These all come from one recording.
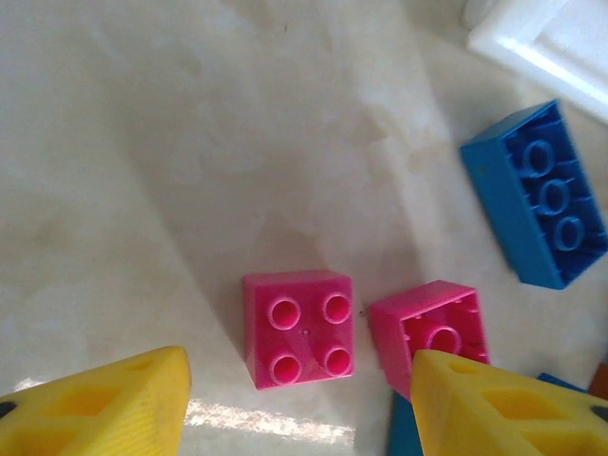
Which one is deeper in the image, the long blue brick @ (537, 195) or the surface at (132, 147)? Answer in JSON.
{"result": "long blue brick @ (537, 195)"}
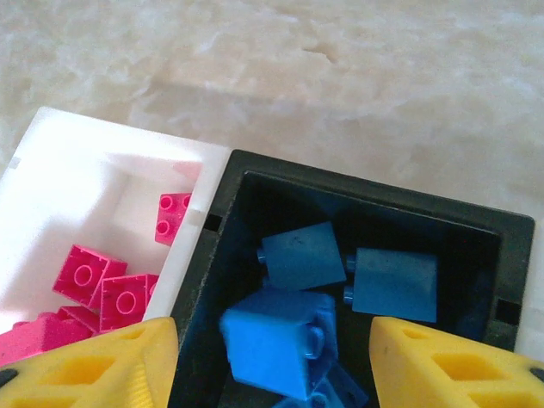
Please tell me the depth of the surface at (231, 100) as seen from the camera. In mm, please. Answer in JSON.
{"result_mm": 256}
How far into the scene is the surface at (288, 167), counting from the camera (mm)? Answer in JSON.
{"result_mm": 144}
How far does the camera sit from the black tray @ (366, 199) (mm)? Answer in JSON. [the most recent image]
{"result_mm": 133}
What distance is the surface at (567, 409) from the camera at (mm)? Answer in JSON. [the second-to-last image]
{"result_mm": 63}
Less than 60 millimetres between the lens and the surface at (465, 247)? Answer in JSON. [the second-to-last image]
{"result": false}
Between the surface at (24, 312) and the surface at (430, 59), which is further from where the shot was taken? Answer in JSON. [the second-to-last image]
{"result": "surface at (430, 59)"}
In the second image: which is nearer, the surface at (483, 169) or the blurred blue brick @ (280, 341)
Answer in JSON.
{"result": "blurred blue brick @ (280, 341)"}
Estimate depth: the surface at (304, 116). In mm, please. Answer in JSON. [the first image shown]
{"result_mm": 130}
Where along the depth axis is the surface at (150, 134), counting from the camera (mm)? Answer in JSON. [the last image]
{"result_mm": 166}
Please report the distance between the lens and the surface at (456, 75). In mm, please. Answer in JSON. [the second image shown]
{"result_mm": 223}
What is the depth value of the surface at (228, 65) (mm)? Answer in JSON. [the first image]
{"result_mm": 122}
